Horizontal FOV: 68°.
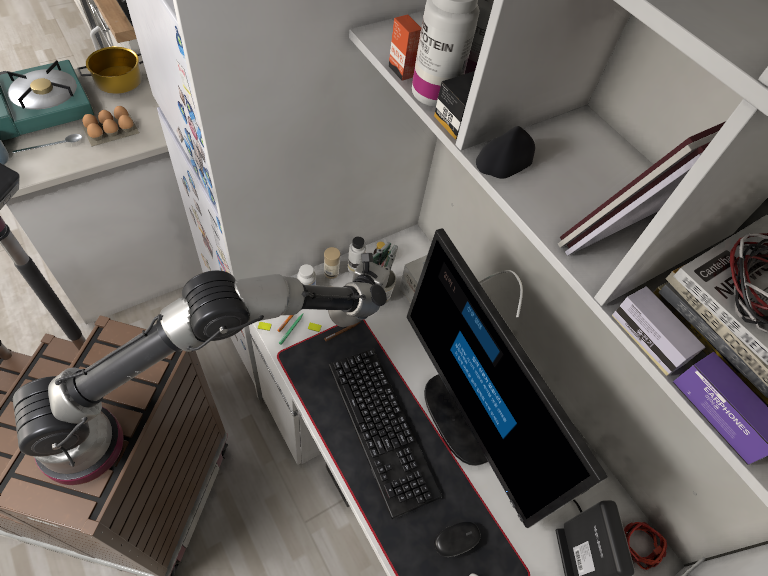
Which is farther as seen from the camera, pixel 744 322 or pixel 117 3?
pixel 117 3

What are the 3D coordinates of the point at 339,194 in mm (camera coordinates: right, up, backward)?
(-123, 258, -1564)

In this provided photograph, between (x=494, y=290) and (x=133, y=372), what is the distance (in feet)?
3.253

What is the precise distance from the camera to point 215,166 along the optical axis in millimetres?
1251

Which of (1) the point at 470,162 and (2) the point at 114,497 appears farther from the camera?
(2) the point at 114,497

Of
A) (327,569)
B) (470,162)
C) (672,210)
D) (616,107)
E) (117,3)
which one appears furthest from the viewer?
(117,3)

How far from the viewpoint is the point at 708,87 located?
2.900ft

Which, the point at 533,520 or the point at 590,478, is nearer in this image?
the point at 590,478

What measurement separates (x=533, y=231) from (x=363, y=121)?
2.136 feet

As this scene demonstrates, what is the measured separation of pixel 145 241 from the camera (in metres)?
2.245

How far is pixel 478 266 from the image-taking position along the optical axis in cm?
168.0

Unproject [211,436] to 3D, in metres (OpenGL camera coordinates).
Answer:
(-0.583, -0.502, -1.919)

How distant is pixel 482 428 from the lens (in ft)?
4.598

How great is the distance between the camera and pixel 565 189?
3.161 ft

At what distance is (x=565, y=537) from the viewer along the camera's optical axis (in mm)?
1386

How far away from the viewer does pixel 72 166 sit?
1803 millimetres

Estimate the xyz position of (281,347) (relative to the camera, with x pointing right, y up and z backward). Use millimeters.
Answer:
(-290, -168, -1607)

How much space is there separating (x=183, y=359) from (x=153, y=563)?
662 mm

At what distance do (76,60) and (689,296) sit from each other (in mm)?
3701

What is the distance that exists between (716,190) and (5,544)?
2337mm

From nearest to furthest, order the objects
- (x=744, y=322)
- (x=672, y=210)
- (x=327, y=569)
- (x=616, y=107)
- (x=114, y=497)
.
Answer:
1. (x=672, y=210)
2. (x=744, y=322)
3. (x=616, y=107)
4. (x=114, y=497)
5. (x=327, y=569)

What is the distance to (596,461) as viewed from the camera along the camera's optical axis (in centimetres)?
105.6

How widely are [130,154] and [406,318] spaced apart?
41.42 inches
